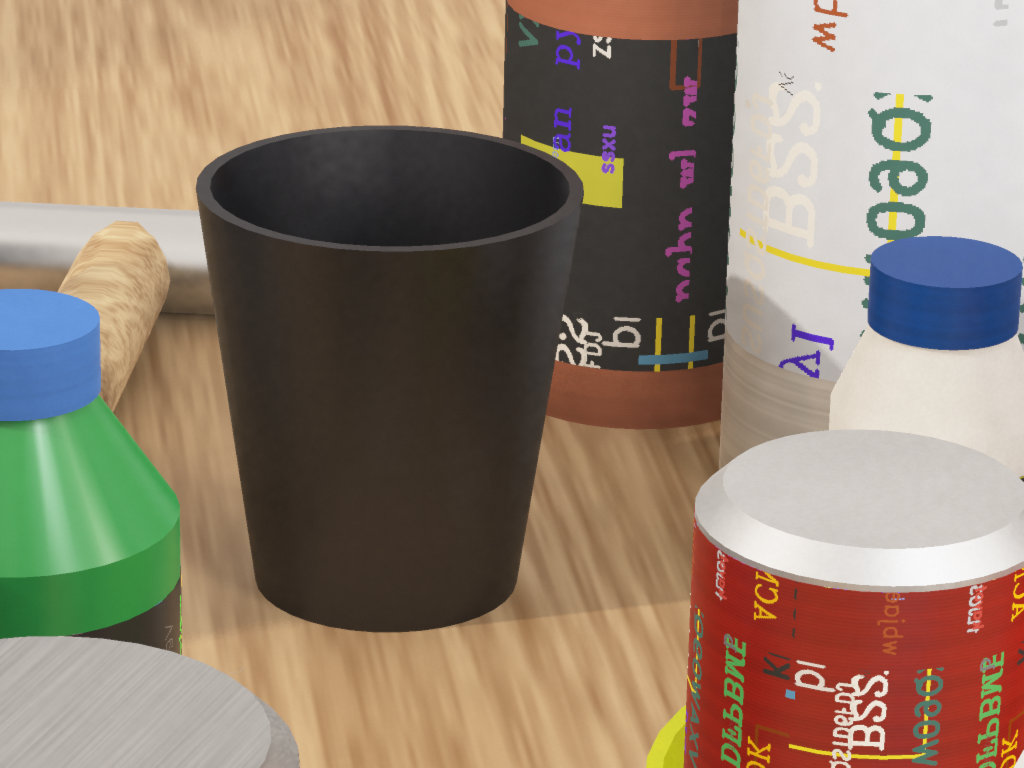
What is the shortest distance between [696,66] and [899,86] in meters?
0.08

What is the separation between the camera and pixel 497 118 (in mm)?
1189

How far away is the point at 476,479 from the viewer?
845mm

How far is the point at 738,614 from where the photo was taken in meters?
0.58

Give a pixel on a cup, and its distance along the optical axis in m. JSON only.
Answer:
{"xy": [388, 361], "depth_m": 0.824}

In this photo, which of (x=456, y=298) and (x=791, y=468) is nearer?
(x=791, y=468)

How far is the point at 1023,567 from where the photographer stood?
58.1 cm

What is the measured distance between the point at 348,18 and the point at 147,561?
23.82 inches

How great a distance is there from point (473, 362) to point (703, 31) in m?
0.14

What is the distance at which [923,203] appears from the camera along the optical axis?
870 mm

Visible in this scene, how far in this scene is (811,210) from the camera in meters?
0.88

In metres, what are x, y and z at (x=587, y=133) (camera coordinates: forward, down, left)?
(0.941, -0.059, -0.018)

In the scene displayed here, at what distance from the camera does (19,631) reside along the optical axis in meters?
0.69

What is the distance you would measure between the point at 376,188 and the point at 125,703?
32.6 centimetres

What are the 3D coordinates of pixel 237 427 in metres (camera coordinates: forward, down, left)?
(0.857, 0.009, 0.059)

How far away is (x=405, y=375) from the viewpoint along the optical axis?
0.83 m

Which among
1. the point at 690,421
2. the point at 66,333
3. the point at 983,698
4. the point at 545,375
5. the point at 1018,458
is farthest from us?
the point at 690,421

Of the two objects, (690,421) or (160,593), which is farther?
(690,421)
